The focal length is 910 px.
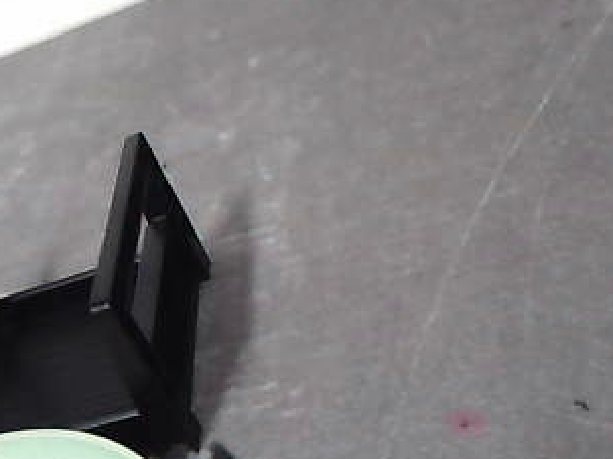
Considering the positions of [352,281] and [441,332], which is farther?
[352,281]

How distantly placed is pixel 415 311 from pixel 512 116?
5.10 inches

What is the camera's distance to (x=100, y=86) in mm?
658

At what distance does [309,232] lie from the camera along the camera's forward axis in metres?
0.432

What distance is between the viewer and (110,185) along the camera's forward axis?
0.537 metres

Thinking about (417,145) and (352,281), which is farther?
(417,145)

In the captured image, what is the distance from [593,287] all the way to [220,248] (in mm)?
177

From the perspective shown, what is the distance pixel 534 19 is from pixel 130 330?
0.305 meters

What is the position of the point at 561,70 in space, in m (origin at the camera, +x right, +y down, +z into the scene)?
(0.121, -0.076, 0.466)

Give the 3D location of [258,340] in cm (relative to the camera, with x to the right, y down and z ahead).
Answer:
(-2.0, 4.7, 38.4)

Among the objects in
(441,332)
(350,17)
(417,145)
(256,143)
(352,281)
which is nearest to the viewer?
(441,332)

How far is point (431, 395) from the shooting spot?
33.0cm

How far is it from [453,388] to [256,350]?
8.9cm

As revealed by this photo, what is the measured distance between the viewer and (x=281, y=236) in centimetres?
43.8

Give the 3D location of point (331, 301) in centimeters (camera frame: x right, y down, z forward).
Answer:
(1.1, 3.0, 38.7)

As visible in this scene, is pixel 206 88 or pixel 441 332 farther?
pixel 206 88

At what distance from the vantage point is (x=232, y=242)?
1.466 feet

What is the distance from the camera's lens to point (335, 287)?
39.4cm

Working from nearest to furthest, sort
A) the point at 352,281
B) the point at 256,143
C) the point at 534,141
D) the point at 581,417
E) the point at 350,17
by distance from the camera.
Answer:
the point at 581,417, the point at 352,281, the point at 534,141, the point at 256,143, the point at 350,17

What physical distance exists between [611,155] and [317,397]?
0.163m

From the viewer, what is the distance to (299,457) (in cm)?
32.6

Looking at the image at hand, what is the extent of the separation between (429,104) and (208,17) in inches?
10.33

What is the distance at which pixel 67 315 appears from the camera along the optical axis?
16.99 inches
